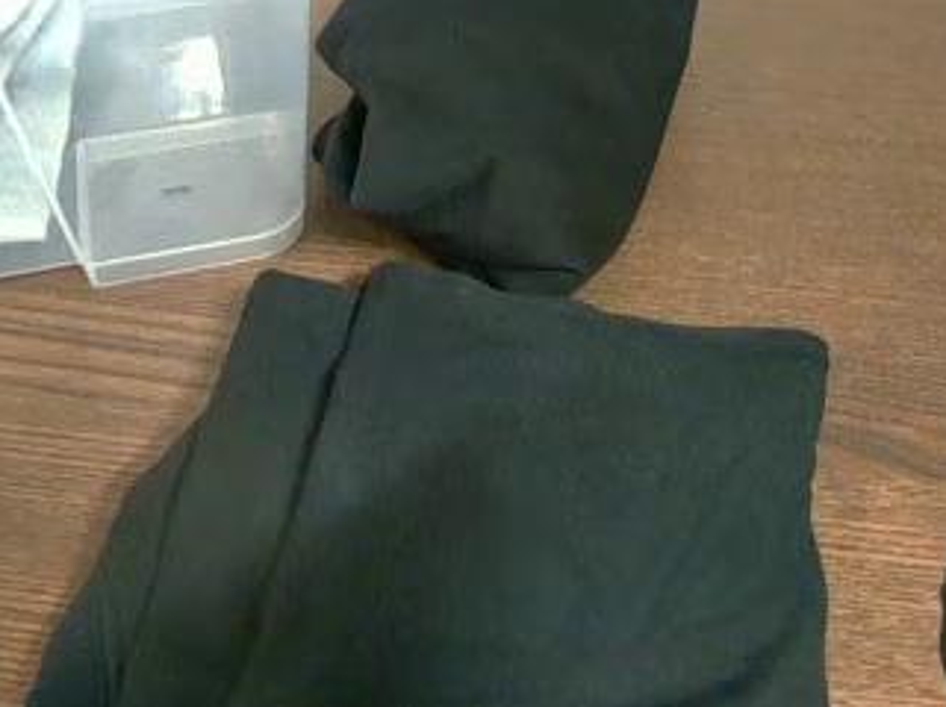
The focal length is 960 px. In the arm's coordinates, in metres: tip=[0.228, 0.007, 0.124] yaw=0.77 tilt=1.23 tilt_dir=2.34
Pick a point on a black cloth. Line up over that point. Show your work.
Black cloth: at (478, 534)
Spot straight below the gripper: below the picture
Offset right in the picture ≈ 0.018 m
Offset up in the picture ≈ 0.075 m
Picture right, in the arm's axes = (cos(yaw), sin(yaw)) = (cos(0.77), sin(0.77)) = (0.718, 0.696)
Picture up, in the arm's axes = (-sin(yaw), cos(yaw)) = (-0.696, 0.718)
Move = offset right × picture right + offset up × picture up = 0.018 × (0.718, 0.696) + 0.075 × (-0.696, 0.718) = (-0.039, 0.066) m
Goal = tip + move = (0.228, 0.007) + (-0.039, 0.066) = (0.189, 0.073) m
Distance to move = √((-0.039)² + 0.066²) = 0.077 m
Lined up before the move (within 0.02 m)? 0.077 ≥ 0.02, so no
